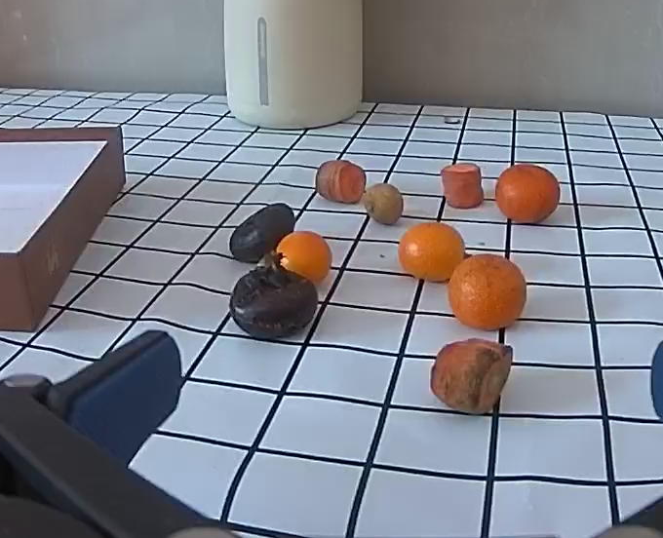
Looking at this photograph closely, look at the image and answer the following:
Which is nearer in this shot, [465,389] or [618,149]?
[465,389]

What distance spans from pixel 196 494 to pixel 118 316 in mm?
145

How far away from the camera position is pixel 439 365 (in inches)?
11.81

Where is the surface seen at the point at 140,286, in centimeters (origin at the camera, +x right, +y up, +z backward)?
(-11.2, -1.2, -42.0)

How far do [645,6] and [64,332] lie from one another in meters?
0.616

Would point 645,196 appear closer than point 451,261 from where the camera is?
No

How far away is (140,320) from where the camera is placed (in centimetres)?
38.6

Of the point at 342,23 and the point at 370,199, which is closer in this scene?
the point at 370,199

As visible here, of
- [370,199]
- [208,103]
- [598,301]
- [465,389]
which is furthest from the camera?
[208,103]

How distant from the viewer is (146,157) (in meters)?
0.619

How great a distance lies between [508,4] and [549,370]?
0.485 metres

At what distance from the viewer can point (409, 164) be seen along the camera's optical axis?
0.584m

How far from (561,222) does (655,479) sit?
0.812 feet

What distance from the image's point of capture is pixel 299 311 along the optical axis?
363 millimetres

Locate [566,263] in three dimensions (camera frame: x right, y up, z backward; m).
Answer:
(0.142, 0.001, -0.427)

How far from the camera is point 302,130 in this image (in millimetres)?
667

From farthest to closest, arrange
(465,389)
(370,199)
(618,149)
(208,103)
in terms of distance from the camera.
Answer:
(208,103) > (618,149) > (370,199) > (465,389)

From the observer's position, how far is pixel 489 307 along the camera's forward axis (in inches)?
13.90

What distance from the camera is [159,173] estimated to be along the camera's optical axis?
0.580 metres

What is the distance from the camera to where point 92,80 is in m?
0.848

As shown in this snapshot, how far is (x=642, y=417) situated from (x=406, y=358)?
0.376ft

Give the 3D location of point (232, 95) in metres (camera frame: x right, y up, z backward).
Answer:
(-0.098, 0.166, -0.687)

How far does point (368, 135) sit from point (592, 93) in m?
0.252
